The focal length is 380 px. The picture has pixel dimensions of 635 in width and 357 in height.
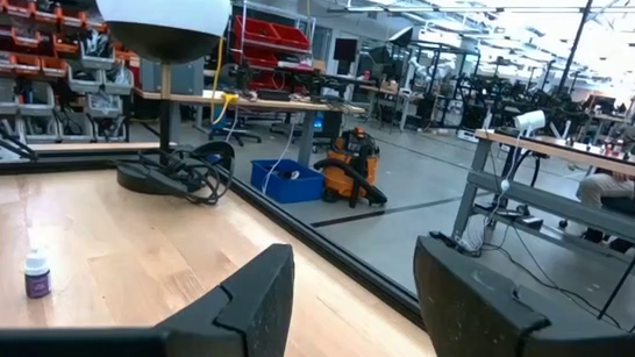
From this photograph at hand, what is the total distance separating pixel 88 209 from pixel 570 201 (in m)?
2.25

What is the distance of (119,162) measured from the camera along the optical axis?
63.3cm

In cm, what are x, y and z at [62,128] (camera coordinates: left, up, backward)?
(135.2, 26.5, -198.5)

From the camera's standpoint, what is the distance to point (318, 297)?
1.332ft

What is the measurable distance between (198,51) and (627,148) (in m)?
2.34

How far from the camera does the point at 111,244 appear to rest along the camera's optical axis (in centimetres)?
44.0

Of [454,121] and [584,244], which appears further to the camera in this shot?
[454,121]

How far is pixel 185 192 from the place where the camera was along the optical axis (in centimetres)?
57.7

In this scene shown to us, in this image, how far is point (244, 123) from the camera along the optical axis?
4650 millimetres

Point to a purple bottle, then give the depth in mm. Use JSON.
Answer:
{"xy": [38, 272], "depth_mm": 331}

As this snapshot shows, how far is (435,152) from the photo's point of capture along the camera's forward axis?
5169 mm

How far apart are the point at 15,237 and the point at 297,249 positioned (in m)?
0.33

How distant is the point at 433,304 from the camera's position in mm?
90

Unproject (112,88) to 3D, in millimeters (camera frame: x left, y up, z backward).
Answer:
(1092, 476, -2003)

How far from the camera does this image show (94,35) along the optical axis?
190.5 cm

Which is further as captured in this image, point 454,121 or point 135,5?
point 454,121

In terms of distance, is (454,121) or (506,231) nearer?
(506,231)

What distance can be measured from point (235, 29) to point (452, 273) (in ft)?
12.18
